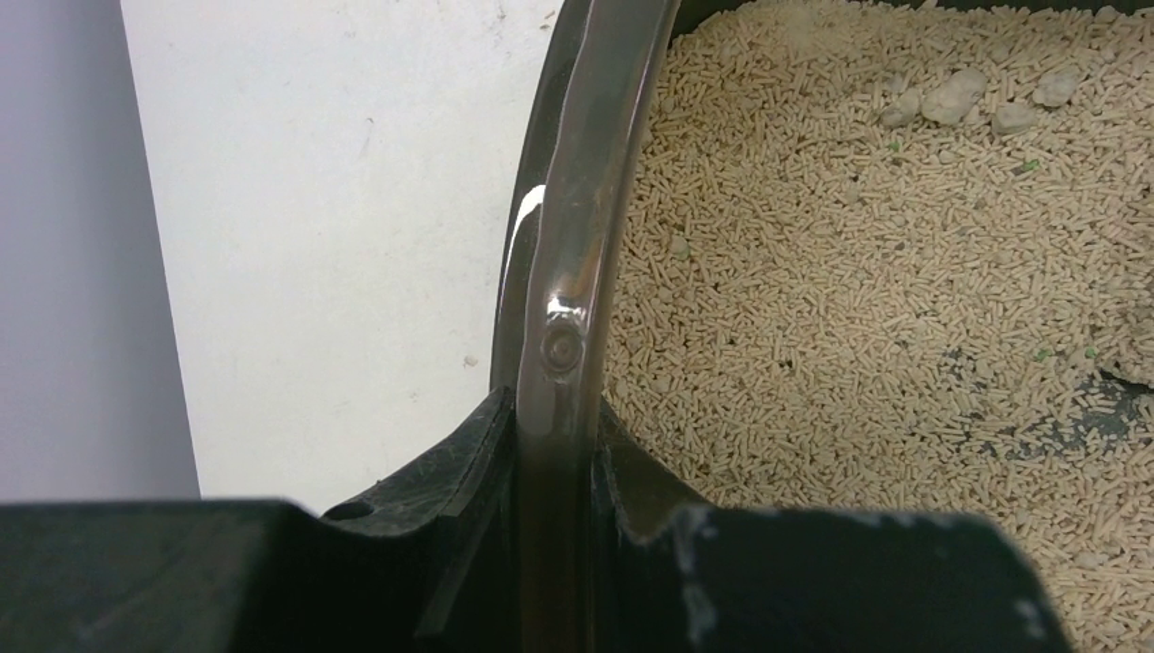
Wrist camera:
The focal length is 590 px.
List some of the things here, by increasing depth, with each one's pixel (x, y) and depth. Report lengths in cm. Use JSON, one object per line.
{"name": "clumped litter piece", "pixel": [1055, 89], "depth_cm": 20.1}
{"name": "clumped litter piece", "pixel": [1015, 117], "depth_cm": 20.5}
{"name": "clumped litter piece", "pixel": [950, 102], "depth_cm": 21.2}
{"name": "clumped litter piece", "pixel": [904, 110], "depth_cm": 21.7}
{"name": "clumped litter piece", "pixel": [875, 256], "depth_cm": 21.7}

